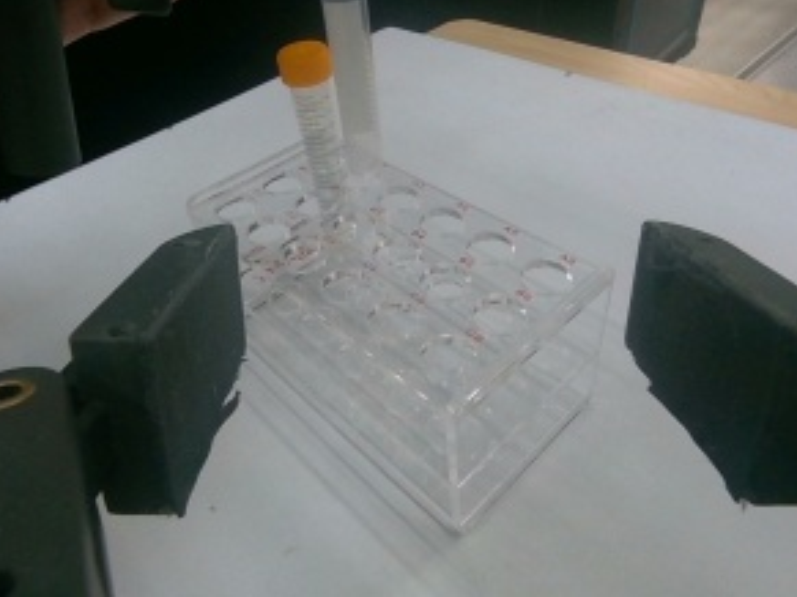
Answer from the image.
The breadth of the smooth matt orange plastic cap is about 2cm.
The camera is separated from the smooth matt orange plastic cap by 23cm.
